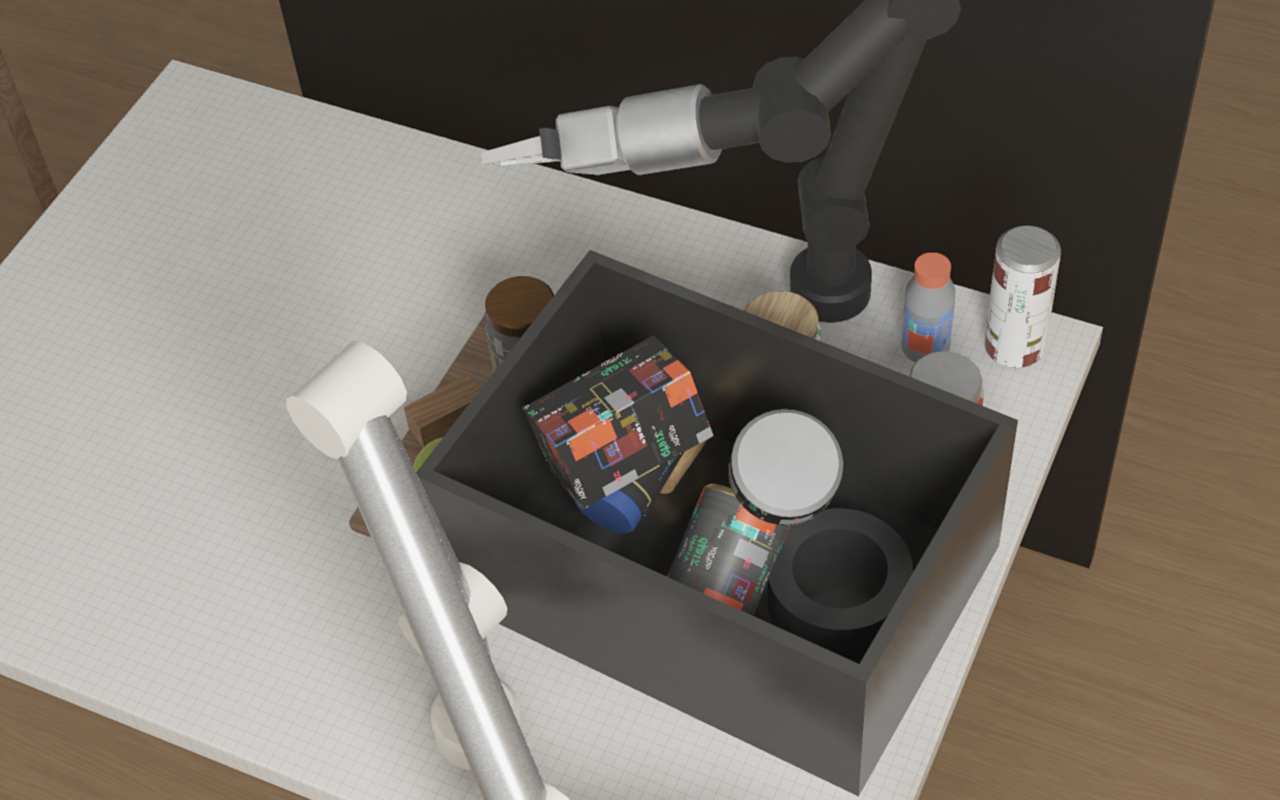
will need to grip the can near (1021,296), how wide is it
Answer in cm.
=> ~5 centimetres
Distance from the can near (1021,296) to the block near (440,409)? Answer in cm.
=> ~50 centimetres
